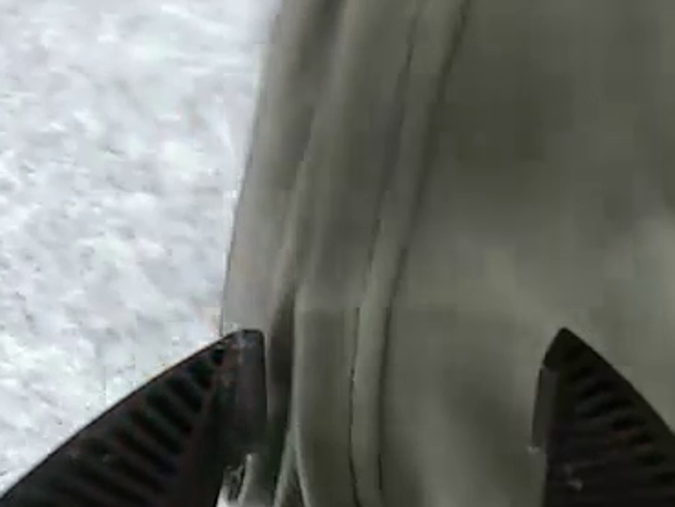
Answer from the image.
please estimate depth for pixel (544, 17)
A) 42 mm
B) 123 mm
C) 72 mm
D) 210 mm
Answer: B) 123 mm
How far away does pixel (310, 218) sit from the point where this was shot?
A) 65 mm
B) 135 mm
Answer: B) 135 mm
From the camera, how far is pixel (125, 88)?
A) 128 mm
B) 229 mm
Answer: A) 128 mm
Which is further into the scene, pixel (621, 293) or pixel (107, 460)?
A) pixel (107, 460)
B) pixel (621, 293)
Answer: B) pixel (621, 293)
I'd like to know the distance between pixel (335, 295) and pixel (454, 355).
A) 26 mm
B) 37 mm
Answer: A) 26 mm
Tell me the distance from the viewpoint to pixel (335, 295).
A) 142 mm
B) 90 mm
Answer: A) 142 mm
